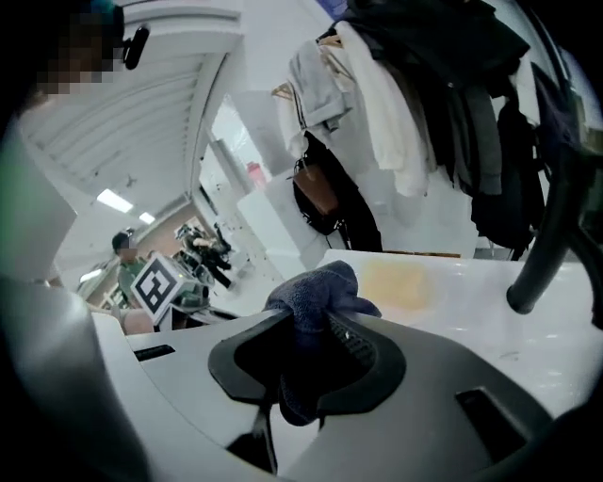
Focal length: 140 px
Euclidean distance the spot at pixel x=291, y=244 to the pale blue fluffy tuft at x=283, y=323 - Not visible
straight-line distance the spot at pixel x=301, y=185 to the spot at pixel x=364, y=125 - 20 inches
dark blue cloth (x, y) - x=317, y=294
the spot at pixel x=428, y=153 compared to the spot at pixel x=193, y=178, nearer - The spot at pixel x=428, y=153
